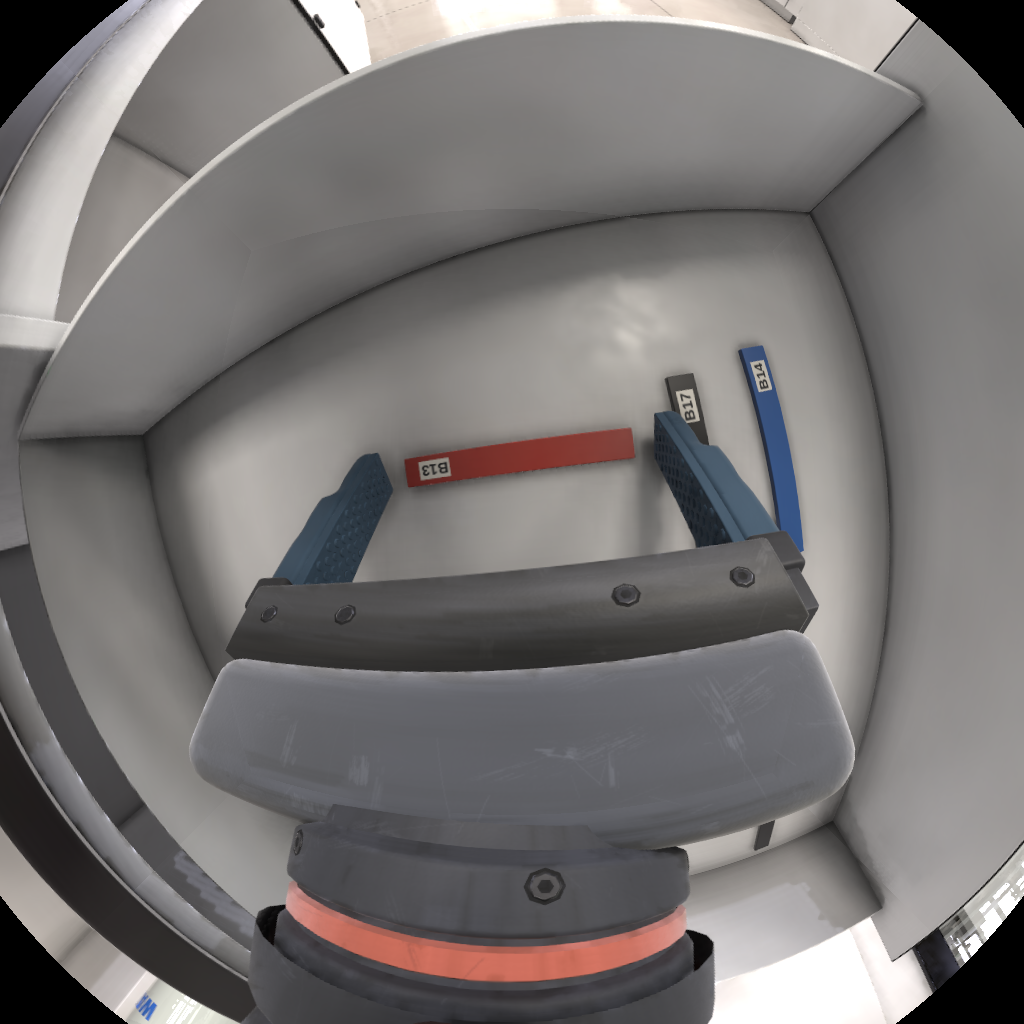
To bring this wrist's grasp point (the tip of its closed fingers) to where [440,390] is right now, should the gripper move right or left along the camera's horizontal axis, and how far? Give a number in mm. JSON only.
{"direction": "left", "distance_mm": 33}

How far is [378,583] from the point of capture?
7.1cm

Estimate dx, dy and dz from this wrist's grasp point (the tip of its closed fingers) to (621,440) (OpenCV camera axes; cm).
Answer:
(4.5, -0.6, 0.3)

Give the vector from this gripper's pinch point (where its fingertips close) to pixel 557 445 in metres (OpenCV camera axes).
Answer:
(0.018, -0.004, 0.007)

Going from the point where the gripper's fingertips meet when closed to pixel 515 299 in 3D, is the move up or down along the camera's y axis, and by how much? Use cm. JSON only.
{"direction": "up", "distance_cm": 7.1}

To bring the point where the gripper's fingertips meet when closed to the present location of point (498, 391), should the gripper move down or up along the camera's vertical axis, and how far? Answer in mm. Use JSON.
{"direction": "up", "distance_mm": 28}

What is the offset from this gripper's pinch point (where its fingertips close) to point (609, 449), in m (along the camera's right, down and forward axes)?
(0.039, -0.002, 0.005)

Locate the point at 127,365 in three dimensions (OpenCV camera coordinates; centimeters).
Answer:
(-19.2, -7.3, 11.3)

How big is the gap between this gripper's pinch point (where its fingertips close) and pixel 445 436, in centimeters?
3.6

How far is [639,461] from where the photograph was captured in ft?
0.52

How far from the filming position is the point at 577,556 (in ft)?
0.55

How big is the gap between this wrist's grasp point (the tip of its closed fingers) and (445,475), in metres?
0.03

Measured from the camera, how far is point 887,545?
14.5cm

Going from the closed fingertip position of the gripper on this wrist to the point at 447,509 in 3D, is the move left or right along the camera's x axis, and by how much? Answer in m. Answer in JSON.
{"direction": "left", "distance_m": 0.030}

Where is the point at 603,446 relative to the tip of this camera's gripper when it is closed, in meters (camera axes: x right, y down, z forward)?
(0.037, -0.003, 0.005)

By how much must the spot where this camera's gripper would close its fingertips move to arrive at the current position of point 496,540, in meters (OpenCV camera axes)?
(-0.008, 0.037, 0.020)

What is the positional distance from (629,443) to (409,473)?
96 millimetres

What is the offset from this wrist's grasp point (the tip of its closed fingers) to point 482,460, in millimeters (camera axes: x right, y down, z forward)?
(-14, 2, 12)
